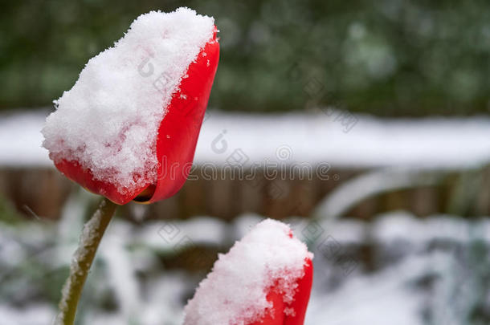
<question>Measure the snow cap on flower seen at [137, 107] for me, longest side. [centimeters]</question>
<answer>5.7 cm</answer>
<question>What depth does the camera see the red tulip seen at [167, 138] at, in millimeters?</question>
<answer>238 mm</answer>
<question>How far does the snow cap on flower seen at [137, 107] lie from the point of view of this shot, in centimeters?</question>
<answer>23.5 cm</answer>
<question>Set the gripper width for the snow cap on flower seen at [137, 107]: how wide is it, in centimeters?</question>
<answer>3.8 cm</answer>
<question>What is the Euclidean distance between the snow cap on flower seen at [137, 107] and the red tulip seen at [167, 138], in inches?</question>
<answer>0.5 in</answer>
